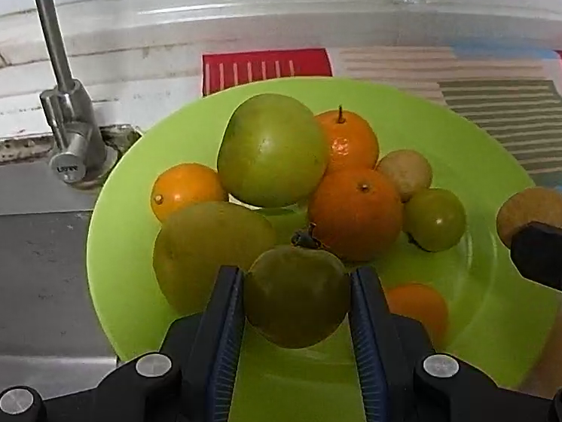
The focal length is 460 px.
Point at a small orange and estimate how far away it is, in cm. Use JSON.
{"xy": [181, 185], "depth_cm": 19.1}
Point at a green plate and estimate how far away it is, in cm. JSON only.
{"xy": [294, 406], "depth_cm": 14.3}
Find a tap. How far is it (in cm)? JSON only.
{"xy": [81, 157], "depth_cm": 22.8}
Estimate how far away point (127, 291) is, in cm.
16.6
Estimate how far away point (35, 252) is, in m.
0.23
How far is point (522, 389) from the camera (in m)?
0.16
